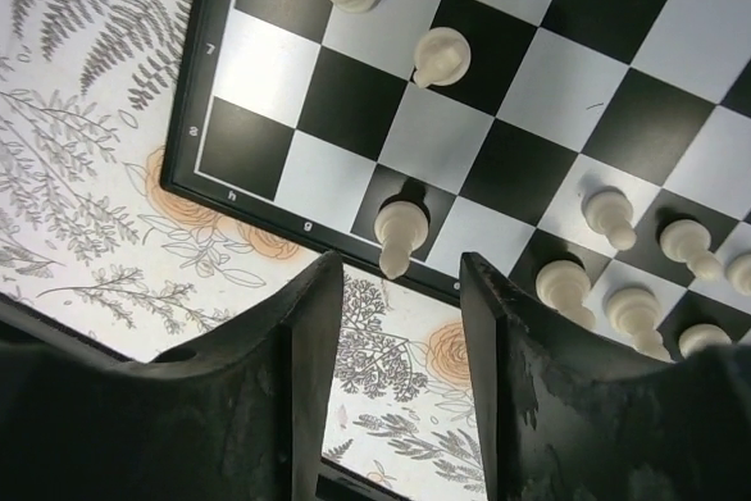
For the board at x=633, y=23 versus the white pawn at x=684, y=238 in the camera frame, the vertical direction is up.
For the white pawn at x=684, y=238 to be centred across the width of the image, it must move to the left.
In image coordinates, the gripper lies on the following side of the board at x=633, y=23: left.
